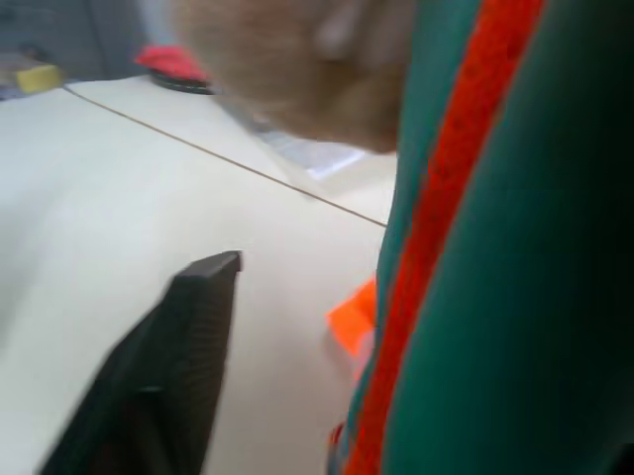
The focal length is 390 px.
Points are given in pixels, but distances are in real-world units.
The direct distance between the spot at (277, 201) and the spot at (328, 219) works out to 5cm.
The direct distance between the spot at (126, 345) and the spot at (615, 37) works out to 8cm.
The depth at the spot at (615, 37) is 3cm.
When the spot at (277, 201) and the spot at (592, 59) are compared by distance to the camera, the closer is the spot at (592, 59).
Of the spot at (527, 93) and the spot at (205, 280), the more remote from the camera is the spot at (205, 280).
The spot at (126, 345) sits 7cm from the camera.
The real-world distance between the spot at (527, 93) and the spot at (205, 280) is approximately 6cm.
